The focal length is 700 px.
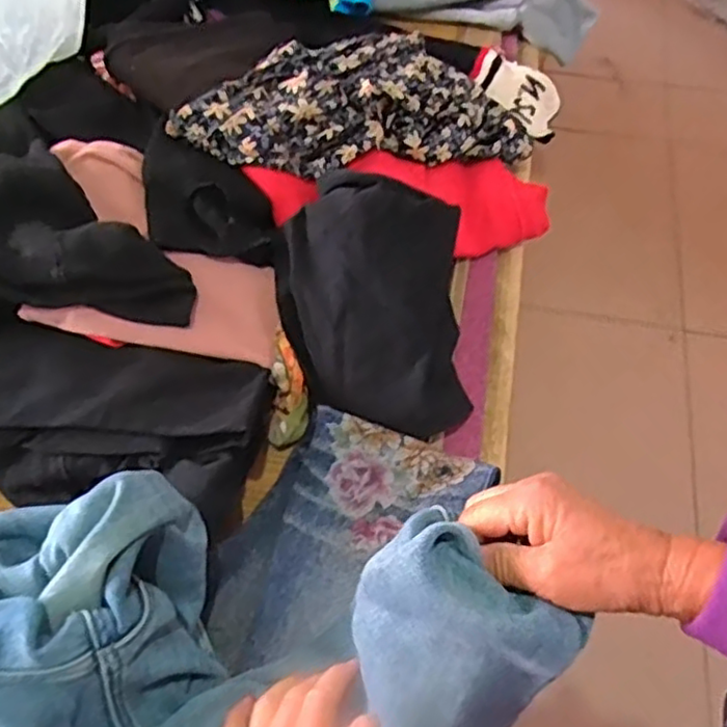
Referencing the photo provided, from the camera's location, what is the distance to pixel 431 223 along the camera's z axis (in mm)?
657

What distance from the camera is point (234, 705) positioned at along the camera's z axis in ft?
1.474

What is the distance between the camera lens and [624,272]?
1.643 m

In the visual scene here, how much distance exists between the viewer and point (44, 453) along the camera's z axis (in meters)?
0.584

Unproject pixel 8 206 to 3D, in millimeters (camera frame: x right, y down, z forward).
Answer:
(-303, -134, 596)

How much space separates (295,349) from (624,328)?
106.3cm

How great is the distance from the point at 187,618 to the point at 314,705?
0.153m

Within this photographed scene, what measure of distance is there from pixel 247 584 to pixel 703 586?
356 mm

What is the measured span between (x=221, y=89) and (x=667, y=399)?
3.742ft

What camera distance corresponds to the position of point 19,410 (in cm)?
57.3

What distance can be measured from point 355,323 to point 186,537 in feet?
0.771

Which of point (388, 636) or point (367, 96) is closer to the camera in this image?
point (388, 636)

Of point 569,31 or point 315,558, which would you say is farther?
point 569,31

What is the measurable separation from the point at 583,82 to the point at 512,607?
6.318 feet

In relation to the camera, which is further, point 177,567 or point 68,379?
point 68,379

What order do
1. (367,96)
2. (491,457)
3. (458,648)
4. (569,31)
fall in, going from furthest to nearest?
(569,31)
(367,96)
(491,457)
(458,648)

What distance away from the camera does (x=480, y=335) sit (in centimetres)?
70.7

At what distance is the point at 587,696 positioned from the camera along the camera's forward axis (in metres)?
1.220

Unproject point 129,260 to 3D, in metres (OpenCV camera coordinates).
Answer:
(-0.201, -0.089, 0.598)

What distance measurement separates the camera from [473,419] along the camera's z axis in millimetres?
666

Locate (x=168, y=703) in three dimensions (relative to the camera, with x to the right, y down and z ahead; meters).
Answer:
(-0.132, 0.230, 0.471)

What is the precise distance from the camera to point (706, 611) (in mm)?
323

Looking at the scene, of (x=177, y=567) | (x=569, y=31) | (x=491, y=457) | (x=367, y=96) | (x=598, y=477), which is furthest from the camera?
(x=598, y=477)
